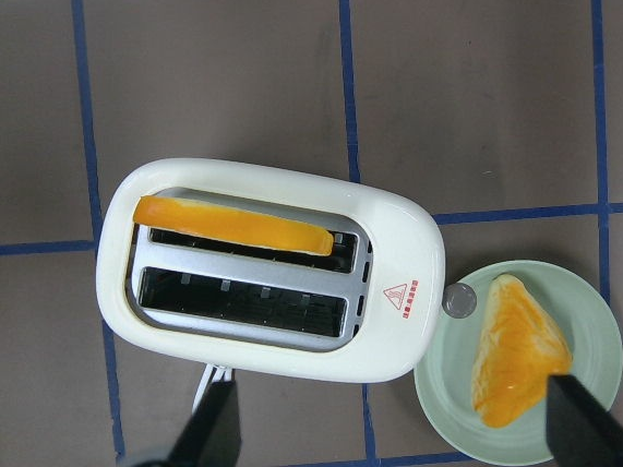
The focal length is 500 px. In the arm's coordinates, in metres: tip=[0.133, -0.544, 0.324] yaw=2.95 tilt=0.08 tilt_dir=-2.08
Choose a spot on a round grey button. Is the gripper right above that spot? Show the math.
Round grey button: pixel (458, 300)
Going straight down, the gripper lands at: (365, 292)
Error right in the picture ~ 0.064 m
Error up in the picture ~ -0.012 m
Picture right, in the arm's axes = (cos(yaw), sin(yaw)) = (cos(2.95), sin(2.95)) = (-0.982, 0.190)
Picture up, in the arm's axes = (-sin(yaw), cos(yaw)) = (-0.190, -0.982)
Move = error right * picture right + error up * picture up = 0.064 * (-0.982, 0.190) + (-0.012) * (-0.190, -0.982) = (-0.061, 0.024) m
Target = tip + move = (0.133, -0.544) + (-0.061, 0.024) = (0.072, -0.520) m
Distance to move = sqrt((-0.061)**2 + 0.024**2) = 0.066 m
Lined up (within 0.02 m)? 0.066 >= 0.02, so no
